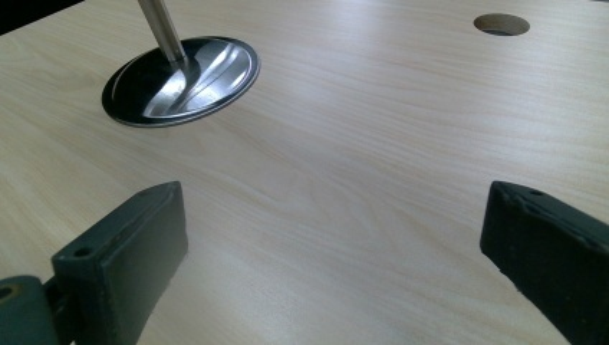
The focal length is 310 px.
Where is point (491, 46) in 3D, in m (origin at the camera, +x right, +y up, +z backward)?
(0.170, 0.113, -0.280)

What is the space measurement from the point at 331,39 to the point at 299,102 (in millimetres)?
107

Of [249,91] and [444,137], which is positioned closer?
[444,137]

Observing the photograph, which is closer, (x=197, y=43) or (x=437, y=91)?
(x=437, y=91)

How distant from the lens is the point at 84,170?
224 millimetres

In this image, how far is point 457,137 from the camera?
21.0 cm

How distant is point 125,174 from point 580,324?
0.784ft

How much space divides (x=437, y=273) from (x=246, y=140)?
151mm

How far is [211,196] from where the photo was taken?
19.7 cm

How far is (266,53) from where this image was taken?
31.0cm

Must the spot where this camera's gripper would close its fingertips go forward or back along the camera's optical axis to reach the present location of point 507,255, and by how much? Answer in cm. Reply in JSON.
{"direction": "back", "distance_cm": 3.2}

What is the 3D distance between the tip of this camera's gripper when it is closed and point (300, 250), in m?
0.066

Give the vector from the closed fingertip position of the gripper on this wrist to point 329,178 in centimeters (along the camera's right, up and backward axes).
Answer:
(0.7, 0.2, -8.5)

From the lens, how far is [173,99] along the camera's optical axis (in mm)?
261

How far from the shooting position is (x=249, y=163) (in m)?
0.213

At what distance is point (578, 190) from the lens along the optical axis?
0.175 m

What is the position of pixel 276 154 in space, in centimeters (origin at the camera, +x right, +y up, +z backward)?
(-1.9, 1.2, -21.6)

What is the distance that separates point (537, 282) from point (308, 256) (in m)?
0.107

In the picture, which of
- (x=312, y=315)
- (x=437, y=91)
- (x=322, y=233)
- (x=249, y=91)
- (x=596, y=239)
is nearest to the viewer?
(x=596, y=239)

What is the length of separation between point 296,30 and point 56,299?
13.15 inches

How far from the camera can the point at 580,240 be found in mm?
62

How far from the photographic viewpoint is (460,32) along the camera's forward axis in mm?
302

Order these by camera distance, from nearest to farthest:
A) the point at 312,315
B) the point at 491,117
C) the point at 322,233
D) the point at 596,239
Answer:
the point at 596,239 → the point at 312,315 → the point at 322,233 → the point at 491,117

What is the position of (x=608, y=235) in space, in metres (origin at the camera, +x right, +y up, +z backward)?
(0.062, -0.013, -0.063)

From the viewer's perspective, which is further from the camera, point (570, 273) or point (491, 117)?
point (491, 117)

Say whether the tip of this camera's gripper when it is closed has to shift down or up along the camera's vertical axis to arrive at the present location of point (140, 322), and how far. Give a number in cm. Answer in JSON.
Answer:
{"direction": "down", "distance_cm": 2.5}

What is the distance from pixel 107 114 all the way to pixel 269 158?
16.1 cm
